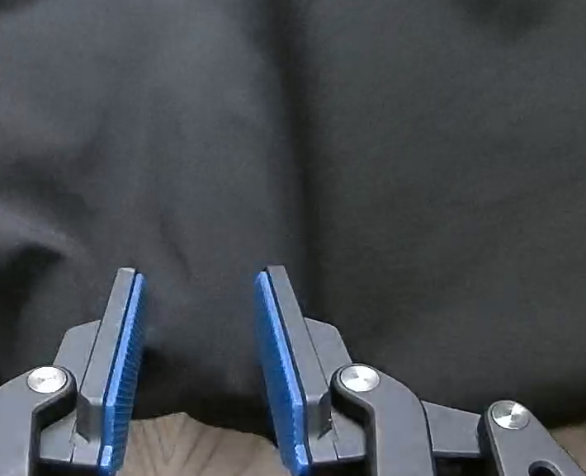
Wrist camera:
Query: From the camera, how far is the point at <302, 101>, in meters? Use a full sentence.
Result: Seen from the camera, the point at <302, 101> lies at a depth of 0.143 m.
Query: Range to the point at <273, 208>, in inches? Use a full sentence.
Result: The point at <273, 208> lies at roughly 5.6 in from the camera.
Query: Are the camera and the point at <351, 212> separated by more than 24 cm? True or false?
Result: False
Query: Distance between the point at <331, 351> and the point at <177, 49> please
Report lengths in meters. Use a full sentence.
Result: distance from the point at <331, 351> to the point at <177, 49> is roughly 0.121 m
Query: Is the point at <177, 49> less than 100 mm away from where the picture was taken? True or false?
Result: False
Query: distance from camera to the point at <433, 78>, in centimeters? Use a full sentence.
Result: The point at <433, 78> lies at roughly 12.6 cm from the camera.
